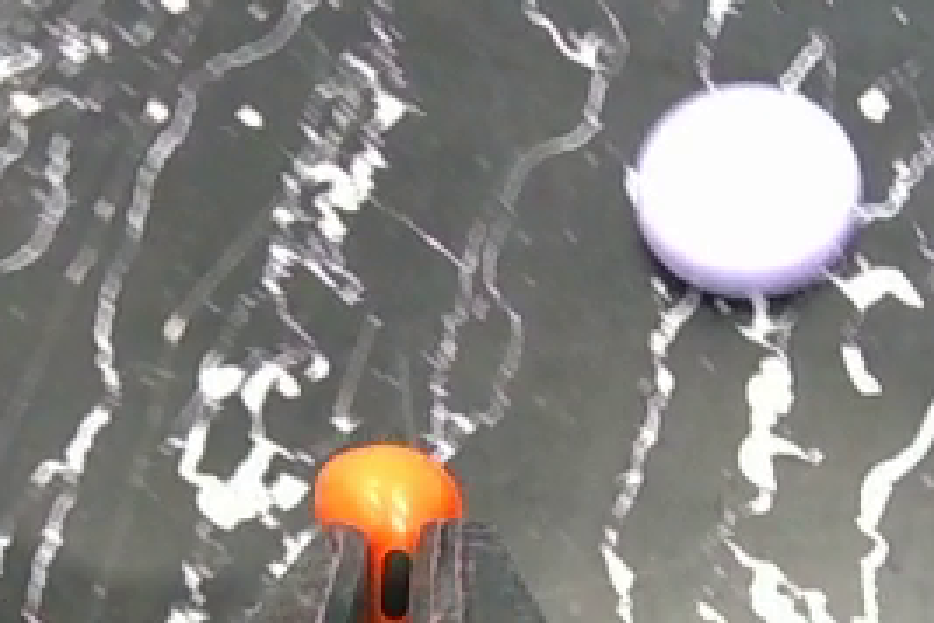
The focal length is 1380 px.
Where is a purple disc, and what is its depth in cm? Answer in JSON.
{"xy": [743, 183], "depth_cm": 29.8}
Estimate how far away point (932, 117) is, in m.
0.319
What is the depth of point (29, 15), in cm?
38.5
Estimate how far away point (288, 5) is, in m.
0.369
